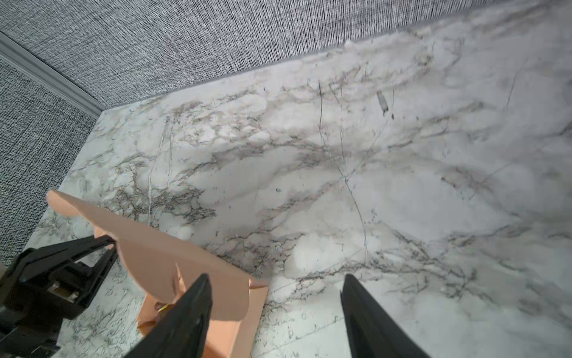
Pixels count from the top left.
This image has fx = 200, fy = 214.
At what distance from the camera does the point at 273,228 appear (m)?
0.297
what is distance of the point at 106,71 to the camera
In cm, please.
56.4
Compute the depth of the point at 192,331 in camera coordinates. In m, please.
0.077
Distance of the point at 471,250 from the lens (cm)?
21.1
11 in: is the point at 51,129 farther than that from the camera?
Yes.
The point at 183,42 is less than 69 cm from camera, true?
Yes.
